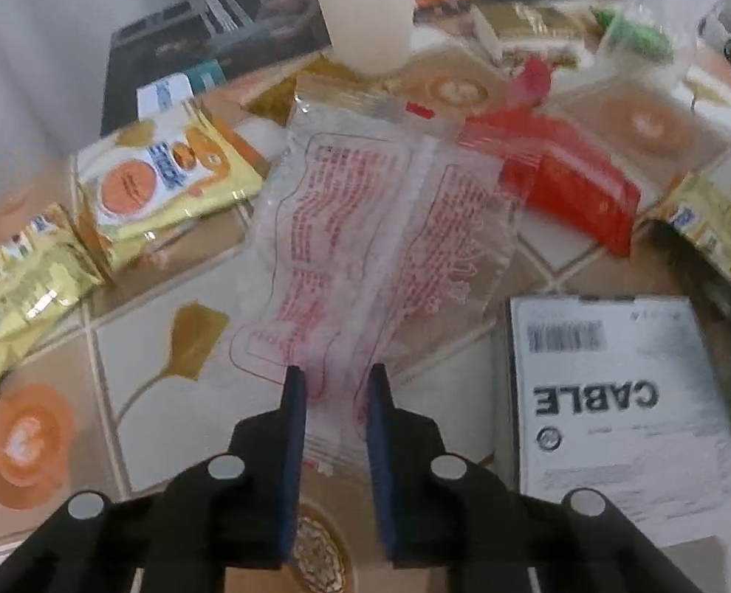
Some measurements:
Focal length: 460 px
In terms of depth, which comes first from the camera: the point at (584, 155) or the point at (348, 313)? the point at (348, 313)
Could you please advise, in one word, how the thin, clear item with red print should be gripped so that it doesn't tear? Gently
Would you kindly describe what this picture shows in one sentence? A black two-fingered gripper reaches towards a clear plastic bag with red printing on a tile-patterned surface, with yellow and red packets and a box marked CABLE around it.
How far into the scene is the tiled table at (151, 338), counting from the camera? ~20 centimeters
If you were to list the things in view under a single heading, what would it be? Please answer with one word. Packaging
